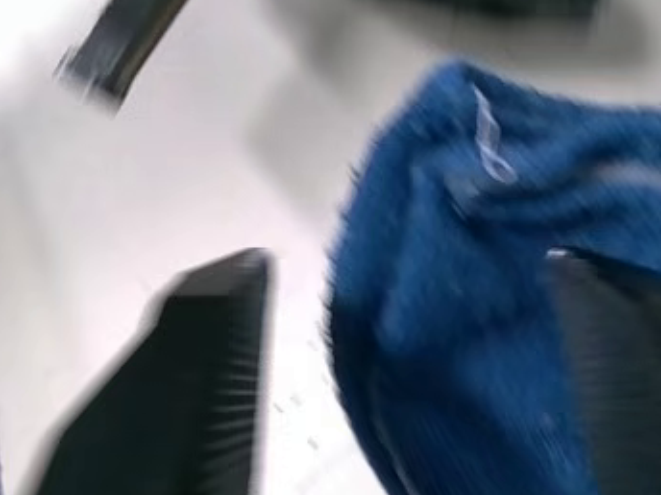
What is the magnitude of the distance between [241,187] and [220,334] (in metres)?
0.12

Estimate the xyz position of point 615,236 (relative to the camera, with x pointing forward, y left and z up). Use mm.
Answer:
(116, -45, 2)

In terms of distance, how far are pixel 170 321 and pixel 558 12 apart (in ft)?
0.31

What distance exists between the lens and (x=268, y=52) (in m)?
0.21

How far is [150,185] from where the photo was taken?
21.8cm

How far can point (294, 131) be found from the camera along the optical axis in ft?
0.63

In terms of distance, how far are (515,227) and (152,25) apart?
0.08 metres

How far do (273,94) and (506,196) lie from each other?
98 millimetres

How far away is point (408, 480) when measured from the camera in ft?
0.38

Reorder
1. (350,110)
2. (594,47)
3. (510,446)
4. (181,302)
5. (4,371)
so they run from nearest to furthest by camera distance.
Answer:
(181,302)
(510,446)
(594,47)
(350,110)
(4,371)

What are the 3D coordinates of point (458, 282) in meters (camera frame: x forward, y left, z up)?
(0.120, -0.020, -0.006)

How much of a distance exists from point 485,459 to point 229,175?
0.11 meters

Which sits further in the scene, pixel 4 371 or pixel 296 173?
pixel 4 371

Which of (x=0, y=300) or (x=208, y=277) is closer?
(x=208, y=277)

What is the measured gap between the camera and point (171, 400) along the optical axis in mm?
69

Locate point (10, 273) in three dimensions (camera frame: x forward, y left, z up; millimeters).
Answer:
(242, 102, -8)

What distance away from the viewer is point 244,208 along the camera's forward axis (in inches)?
7.55

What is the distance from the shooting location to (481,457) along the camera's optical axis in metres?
0.11

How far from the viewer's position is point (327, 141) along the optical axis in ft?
0.60

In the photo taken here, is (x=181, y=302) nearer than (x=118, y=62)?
Yes

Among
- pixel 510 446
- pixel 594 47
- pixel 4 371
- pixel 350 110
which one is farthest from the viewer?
pixel 4 371

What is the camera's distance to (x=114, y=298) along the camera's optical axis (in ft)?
0.68

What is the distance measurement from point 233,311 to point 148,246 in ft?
0.44
